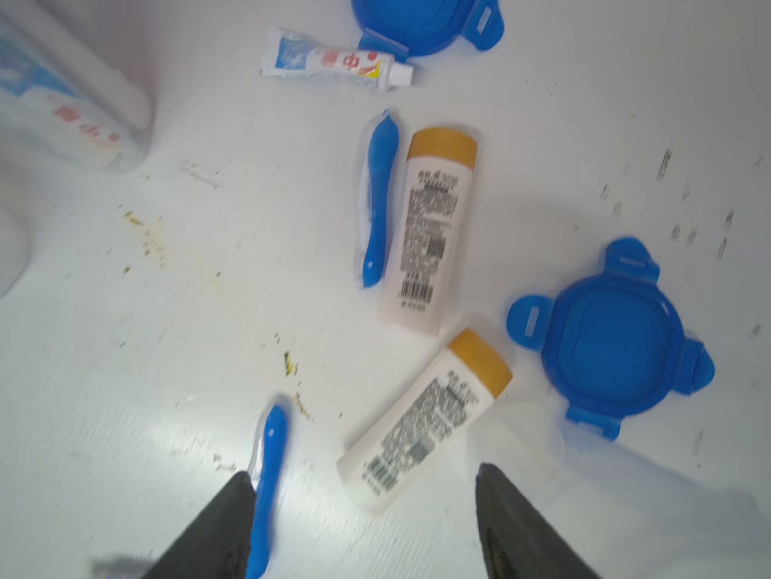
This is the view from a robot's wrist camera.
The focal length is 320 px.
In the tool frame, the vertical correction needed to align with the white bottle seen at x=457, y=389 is 0.040 m down.
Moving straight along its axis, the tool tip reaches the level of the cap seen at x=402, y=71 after 0.187 m.
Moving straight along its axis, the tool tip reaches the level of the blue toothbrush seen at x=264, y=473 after 0.080 m.
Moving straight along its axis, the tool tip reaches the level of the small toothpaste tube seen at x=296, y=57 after 0.206 m.
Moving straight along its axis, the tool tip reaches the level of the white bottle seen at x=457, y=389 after 0.088 m.
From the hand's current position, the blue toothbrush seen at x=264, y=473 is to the left.
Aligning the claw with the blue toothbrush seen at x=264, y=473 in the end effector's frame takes 0.055 m left and 0.100 m down.
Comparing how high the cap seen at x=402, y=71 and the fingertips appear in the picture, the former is higher.
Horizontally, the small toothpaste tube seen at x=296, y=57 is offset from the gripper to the left.
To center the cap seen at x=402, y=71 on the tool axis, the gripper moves 0.034 m right and 0.120 m up.
